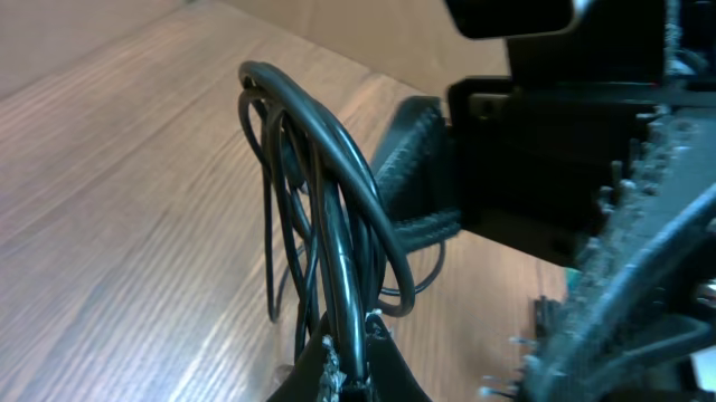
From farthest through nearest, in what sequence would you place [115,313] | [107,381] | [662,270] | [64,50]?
1. [64,50]
2. [115,313]
3. [107,381]
4. [662,270]

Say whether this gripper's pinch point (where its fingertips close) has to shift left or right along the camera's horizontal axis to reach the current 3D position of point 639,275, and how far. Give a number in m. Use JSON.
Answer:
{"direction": "right", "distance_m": 0.056}

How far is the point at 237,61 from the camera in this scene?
0.65 m

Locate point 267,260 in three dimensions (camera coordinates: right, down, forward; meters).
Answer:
(-0.104, 0.067, 0.412)

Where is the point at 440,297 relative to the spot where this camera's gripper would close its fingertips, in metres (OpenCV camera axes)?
(0.104, 0.089, 0.369)

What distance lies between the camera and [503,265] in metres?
0.53

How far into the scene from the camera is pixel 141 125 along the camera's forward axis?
49.2 centimetres

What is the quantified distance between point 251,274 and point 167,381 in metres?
0.13

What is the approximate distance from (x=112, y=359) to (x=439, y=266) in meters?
0.37

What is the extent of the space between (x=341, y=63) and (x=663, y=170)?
732 mm

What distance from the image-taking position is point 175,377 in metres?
0.33

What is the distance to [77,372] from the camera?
0.31m

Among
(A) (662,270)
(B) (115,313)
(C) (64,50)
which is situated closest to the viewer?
(A) (662,270)

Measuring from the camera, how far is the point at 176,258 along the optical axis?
0.39 m

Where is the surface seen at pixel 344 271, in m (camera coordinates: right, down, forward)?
(-0.003, 0.015, 0.077)

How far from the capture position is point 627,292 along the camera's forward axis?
7.0 centimetres

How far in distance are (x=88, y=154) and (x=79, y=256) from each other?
0.14m

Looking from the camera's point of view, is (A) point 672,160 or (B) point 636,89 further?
(B) point 636,89

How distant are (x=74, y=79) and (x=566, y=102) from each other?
2.052 feet

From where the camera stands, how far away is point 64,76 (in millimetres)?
504

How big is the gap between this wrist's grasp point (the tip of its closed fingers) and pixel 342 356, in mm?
27

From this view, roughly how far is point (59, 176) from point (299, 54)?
0.47 meters

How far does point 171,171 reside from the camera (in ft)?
1.51

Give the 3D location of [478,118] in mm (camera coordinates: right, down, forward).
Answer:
(48, -34, 148)

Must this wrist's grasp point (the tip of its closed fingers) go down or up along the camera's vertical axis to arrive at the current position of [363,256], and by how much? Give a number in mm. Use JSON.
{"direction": "up", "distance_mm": 21}

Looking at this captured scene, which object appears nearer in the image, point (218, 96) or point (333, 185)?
point (333, 185)

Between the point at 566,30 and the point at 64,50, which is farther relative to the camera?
the point at 64,50
